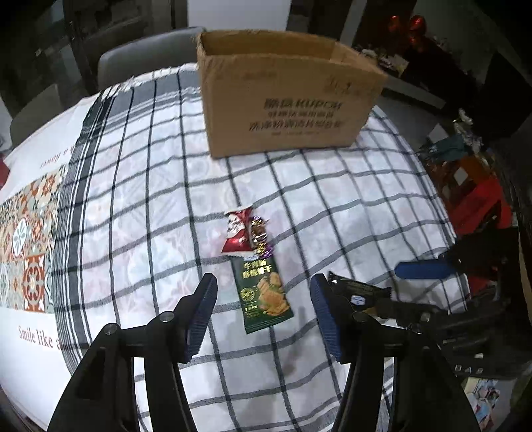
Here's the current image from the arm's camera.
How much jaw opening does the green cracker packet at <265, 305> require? 0.046 m.
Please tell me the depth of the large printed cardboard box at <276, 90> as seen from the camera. 0.187 m.
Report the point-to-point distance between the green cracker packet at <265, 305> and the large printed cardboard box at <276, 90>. 0.228 m.
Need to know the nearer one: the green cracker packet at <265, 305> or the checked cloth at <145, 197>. The green cracker packet.
